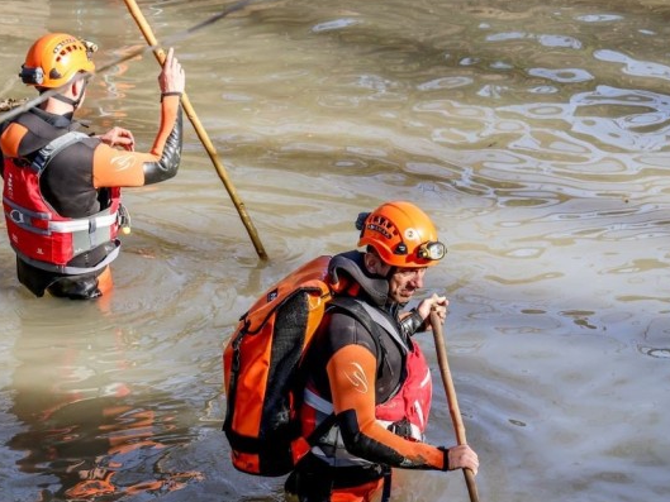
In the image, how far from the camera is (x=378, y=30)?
1142 inches

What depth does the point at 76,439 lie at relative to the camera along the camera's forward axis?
14.9 meters

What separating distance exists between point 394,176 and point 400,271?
10.7m

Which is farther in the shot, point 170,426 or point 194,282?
point 194,282

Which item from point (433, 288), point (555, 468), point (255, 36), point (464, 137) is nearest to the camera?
point (555, 468)

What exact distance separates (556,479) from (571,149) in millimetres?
9114

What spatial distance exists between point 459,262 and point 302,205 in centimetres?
232

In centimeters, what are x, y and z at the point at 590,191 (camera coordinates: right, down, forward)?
(201, -47, 2144)

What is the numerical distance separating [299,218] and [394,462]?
979cm

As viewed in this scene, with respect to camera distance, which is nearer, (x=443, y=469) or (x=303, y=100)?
(x=443, y=469)

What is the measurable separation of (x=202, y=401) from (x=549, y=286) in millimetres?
3697

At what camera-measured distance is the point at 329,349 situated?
11.2 m

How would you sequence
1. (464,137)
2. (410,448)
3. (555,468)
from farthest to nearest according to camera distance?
(464,137) > (555,468) > (410,448)

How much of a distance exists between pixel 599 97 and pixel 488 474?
11185mm

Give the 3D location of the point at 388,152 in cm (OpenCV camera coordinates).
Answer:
(45, -83, 2304)

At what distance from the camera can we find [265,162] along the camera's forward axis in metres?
22.8

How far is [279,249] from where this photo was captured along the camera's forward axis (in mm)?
19903

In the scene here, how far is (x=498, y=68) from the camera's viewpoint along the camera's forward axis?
2661cm

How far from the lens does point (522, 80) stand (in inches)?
1024

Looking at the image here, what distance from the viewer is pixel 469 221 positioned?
67.5ft

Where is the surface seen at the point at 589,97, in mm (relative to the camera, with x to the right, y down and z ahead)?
(2339, -1408, 25027)

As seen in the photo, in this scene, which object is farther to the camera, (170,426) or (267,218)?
(267,218)

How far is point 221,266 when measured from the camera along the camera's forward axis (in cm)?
1941
